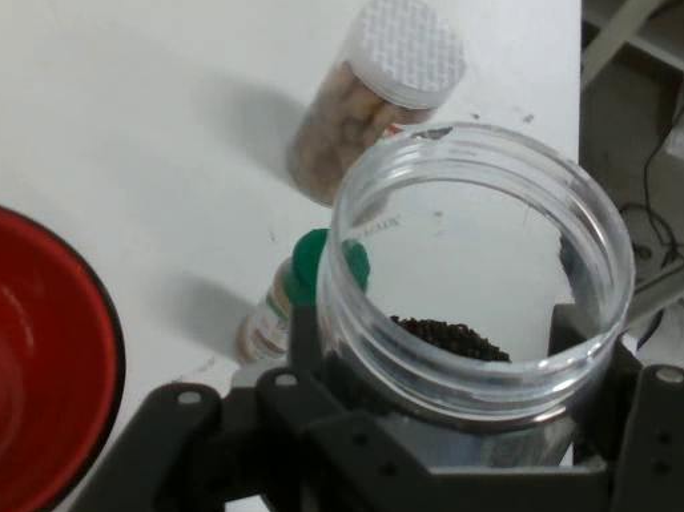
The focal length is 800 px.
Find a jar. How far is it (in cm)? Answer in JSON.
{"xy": [397, 69], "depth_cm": 40.9}
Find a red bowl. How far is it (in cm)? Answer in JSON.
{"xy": [4, 345], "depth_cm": 38.3}
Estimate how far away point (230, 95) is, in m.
0.520
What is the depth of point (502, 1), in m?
0.670
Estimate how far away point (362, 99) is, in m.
0.431
